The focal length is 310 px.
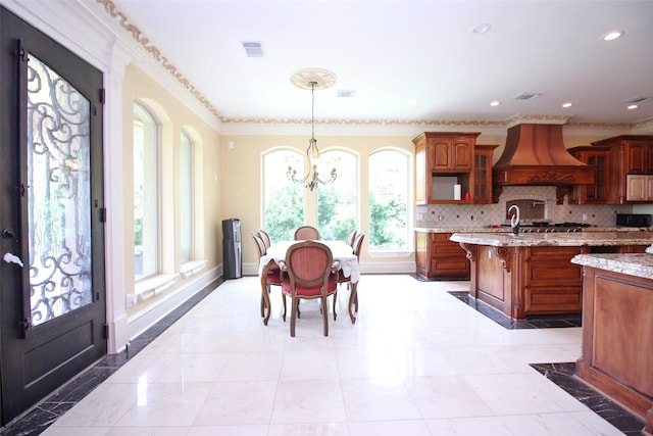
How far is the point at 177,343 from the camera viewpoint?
9.12 feet

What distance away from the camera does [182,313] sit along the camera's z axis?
356cm

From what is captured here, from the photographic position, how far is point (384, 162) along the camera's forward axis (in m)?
6.01

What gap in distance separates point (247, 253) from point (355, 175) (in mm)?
2525

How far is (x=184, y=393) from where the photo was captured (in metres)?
2.01

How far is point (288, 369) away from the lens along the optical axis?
232cm

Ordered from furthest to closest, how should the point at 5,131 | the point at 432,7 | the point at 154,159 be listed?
the point at 154,159
the point at 432,7
the point at 5,131

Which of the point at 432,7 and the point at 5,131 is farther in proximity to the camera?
the point at 432,7

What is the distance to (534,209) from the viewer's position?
6.02m

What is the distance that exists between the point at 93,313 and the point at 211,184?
10.3 ft

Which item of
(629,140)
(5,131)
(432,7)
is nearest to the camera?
(5,131)

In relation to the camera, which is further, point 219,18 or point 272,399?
point 219,18

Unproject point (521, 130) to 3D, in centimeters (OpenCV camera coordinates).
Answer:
(346, -155, 549)

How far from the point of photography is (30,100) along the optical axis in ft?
6.17

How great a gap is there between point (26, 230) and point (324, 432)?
206 cm

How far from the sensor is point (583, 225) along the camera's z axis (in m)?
5.86

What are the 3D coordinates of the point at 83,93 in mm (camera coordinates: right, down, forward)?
(-1800, -921, 2295)

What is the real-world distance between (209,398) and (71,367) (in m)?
1.10

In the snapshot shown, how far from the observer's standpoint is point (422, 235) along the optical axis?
18.0 feet

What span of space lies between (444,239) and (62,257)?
4.96m

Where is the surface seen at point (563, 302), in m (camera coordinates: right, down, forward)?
(2.56, 0.91, 3.35)

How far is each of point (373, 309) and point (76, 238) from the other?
116 inches

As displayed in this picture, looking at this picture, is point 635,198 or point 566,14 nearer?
point 566,14
